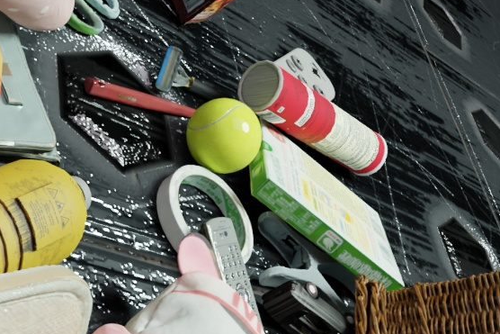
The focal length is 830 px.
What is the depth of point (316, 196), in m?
0.761
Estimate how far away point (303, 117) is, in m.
0.817
